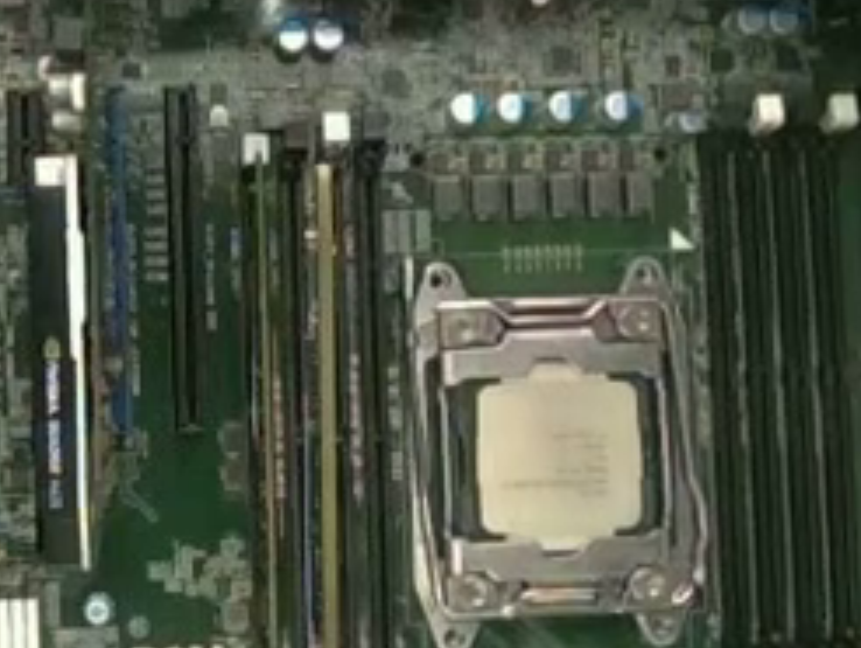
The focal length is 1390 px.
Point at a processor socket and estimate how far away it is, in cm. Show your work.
Location: (551, 457)
Endpoints: (548, 298), (561, 613)
Span in pixels = √((561 − 548)² + (613 − 298)²) = 315 px
Actual span ≈ 8.2 cm
Distance from the camera = focal length × actual span ÷ span in pixels = 1390 × 8.2 ÷ 315 = 36.2 cm
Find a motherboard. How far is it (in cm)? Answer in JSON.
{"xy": [250, 334], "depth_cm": 36.6}
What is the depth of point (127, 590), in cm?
36.1
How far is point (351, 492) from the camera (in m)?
0.36
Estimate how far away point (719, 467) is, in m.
0.37
